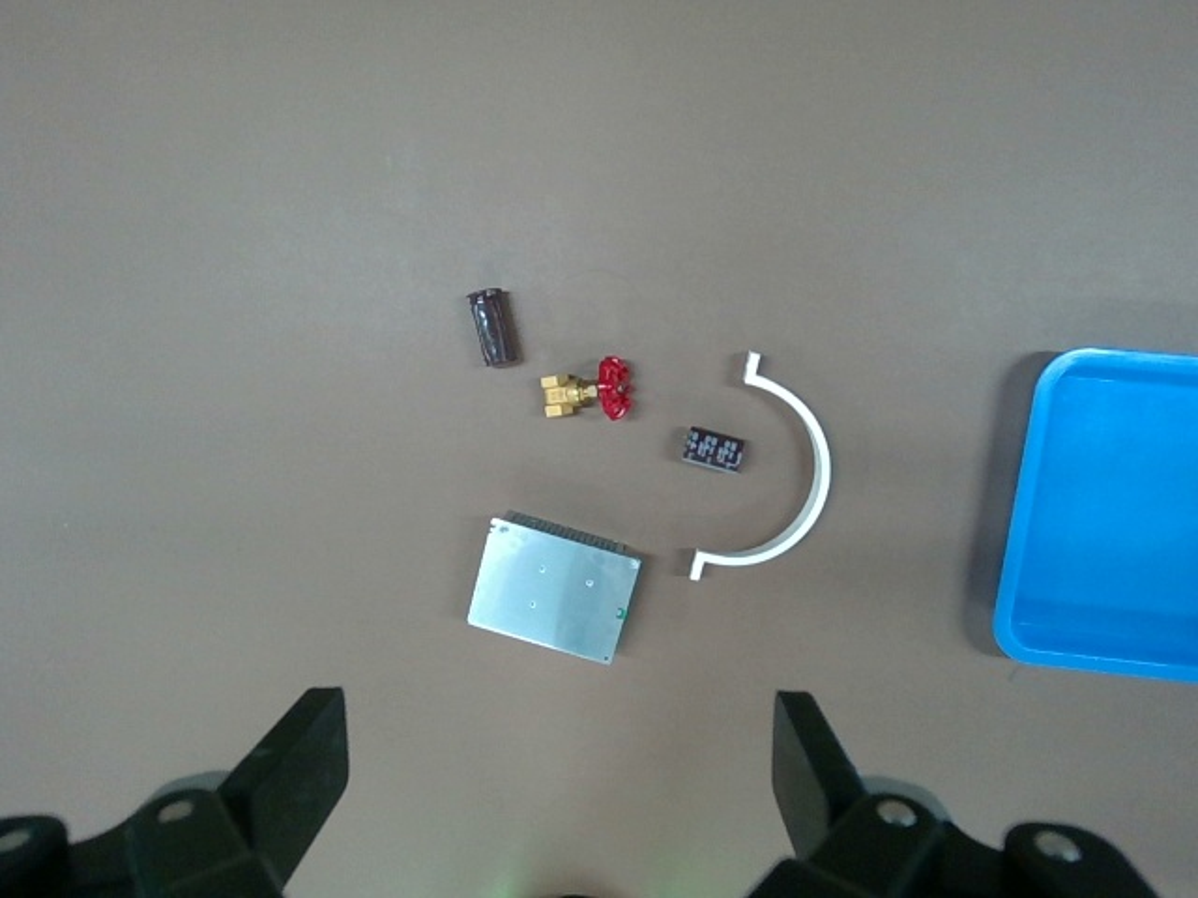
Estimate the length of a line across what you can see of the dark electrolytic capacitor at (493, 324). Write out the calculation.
True size ≈ 6.2 cm
Edge pixels: (486, 291), (502, 366)
Apparent size = √((502 - 486)² + (366 - 291)²) = 77 px
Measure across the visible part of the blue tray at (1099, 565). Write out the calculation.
True size ≈ 26.3 cm
Edge pixels: (1093, 671), (1120, 350)
Apparent size = √((1120 - 1093)² + (671 - 350)²) = 322 px
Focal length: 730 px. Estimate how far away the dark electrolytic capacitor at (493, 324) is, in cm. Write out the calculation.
Distance = focal length · true size / apparent size = 730 · 6.2 / 77 = 58.8 cm
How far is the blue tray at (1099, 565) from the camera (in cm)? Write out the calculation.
Distance = focal length · true size / apparent size = 730 · 26.3 / 322 = 59.6 cm
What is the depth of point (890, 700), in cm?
64.5
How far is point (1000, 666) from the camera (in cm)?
63.2
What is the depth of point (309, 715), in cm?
13.6
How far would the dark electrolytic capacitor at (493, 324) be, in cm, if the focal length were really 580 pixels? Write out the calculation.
Distance = focal length · true size / apparent size = 580 · 6.2 / 77 = 46.7 cm
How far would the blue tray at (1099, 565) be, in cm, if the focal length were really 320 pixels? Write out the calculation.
Distance = focal length · true size / apparent size = 320 · 26.3 / 322 = 26.1 cm
